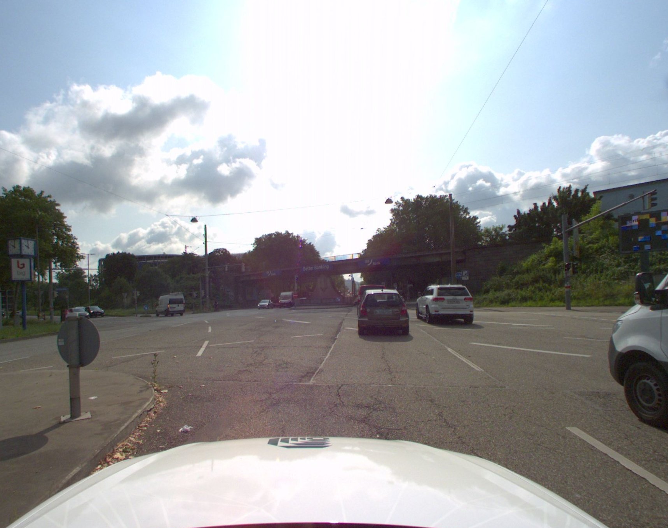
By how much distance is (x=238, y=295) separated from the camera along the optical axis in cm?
7322

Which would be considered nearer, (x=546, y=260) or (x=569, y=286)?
(x=569, y=286)

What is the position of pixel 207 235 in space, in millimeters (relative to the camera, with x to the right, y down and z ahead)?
(-19698, -4267, 56504)

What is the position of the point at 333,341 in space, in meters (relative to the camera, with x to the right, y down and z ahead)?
(-0.10, 2.56, 12.51)

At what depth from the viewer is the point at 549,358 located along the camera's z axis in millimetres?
9208

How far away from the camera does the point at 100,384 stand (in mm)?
6080

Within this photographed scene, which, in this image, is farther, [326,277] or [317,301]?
[326,277]

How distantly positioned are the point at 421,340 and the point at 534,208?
5813 centimetres

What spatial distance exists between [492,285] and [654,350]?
37104mm

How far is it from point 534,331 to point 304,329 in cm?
876

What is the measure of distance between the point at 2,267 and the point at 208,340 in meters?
37.7

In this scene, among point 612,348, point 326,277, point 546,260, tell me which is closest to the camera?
point 612,348

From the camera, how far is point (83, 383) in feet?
20.3

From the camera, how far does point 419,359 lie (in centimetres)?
912

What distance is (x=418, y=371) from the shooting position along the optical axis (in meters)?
7.81

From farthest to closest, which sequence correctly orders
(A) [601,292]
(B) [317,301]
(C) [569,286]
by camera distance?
(B) [317,301] → (C) [569,286] → (A) [601,292]

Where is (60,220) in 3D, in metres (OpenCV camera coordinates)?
(-33.15, -5.20, 42.57)

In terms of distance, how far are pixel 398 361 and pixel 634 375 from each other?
16.2ft

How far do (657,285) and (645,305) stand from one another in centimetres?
29

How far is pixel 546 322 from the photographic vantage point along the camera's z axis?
59.2ft

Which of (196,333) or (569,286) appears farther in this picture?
(569,286)

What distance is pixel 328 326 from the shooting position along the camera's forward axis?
56.4 ft

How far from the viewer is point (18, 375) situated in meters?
7.10
